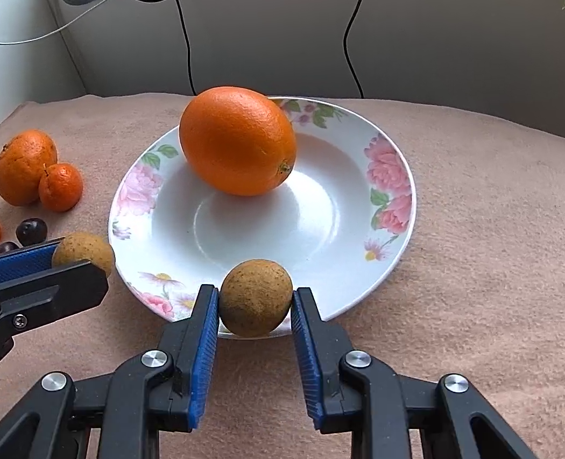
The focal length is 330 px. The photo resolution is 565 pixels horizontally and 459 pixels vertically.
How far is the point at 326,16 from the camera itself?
33.5cm

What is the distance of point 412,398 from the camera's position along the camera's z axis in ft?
0.236

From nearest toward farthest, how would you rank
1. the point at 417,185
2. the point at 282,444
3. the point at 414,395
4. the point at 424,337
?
the point at 414,395 → the point at 282,444 → the point at 424,337 → the point at 417,185

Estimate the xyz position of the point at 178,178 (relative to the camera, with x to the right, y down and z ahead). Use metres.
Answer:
(-0.070, -0.034, 0.216)

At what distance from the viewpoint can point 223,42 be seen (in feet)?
1.273

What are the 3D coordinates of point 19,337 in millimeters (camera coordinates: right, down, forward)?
(-172, 76, 160)

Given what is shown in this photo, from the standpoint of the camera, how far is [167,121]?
28.7cm

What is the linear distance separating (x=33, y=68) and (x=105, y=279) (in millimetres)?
527

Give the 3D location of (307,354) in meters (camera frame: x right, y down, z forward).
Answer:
(0.007, 0.035, 0.088)

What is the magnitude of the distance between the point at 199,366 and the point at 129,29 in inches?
19.87

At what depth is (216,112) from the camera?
17.5 cm

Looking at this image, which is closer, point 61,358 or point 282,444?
point 282,444

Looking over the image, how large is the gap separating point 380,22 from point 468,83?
141mm

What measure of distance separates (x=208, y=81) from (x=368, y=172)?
1.132 feet

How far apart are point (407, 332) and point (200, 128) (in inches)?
6.22

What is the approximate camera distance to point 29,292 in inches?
3.36

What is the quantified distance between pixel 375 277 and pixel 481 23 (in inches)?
14.20

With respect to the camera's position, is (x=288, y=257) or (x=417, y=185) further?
(x=417, y=185)

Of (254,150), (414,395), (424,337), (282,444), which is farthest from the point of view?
(254,150)

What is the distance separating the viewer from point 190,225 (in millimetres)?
204

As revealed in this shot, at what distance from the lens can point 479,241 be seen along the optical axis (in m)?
0.184

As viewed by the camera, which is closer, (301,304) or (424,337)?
(301,304)

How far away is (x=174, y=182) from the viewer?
0.701 feet
